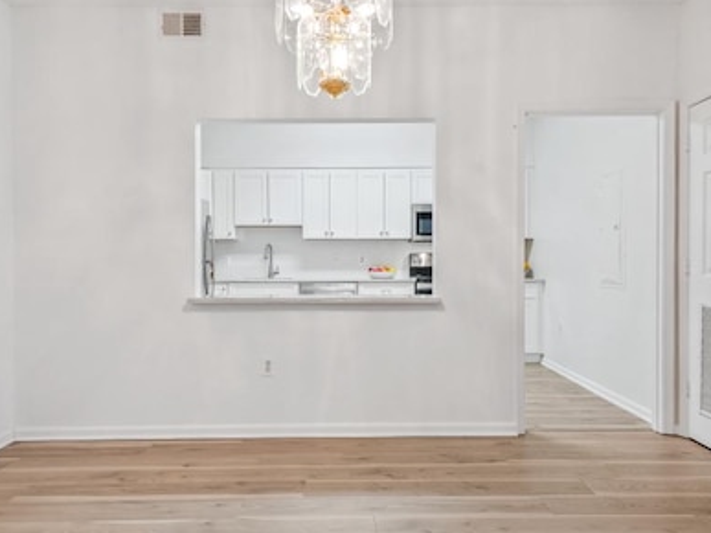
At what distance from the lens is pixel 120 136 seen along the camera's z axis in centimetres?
427

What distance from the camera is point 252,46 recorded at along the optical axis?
4.29 meters

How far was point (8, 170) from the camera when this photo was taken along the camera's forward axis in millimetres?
4189

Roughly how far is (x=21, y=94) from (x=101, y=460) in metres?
2.41

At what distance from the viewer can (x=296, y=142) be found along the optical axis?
24.9ft

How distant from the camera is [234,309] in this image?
4337 mm

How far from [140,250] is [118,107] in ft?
3.14

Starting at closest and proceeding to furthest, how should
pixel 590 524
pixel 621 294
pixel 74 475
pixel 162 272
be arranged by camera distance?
pixel 590 524, pixel 74 475, pixel 162 272, pixel 621 294

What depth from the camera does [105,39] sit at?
167 inches

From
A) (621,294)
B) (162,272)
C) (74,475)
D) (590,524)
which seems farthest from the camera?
(621,294)

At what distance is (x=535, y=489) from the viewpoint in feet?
10.9

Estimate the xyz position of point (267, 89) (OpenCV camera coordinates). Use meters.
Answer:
(-0.59, -1.18, 4.30)

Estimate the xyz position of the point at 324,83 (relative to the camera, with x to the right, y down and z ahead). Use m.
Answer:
(-0.13, -0.74, 2.63)

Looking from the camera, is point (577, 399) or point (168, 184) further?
point (577, 399)

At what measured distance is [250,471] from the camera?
3603 mm

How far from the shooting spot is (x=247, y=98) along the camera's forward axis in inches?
169

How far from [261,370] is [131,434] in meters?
0.95

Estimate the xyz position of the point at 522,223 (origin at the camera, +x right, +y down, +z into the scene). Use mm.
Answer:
(1113, -288, 4358)

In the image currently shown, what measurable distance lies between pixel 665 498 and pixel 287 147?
553 centimetres

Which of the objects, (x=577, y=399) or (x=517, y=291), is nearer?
(x=517, y=291)

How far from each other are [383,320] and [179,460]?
1.56 metres

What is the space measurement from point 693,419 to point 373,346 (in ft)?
6.94
